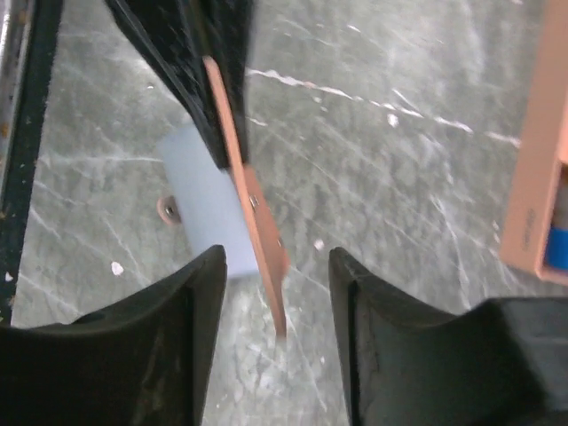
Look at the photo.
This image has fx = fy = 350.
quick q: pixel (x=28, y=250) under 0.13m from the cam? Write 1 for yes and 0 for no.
0

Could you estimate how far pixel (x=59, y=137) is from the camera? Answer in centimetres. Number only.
25.9

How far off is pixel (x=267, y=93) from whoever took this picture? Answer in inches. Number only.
10.3

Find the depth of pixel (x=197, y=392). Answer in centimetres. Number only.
9.2

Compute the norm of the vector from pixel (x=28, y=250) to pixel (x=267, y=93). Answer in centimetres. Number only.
22.0

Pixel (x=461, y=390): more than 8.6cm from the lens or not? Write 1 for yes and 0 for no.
0

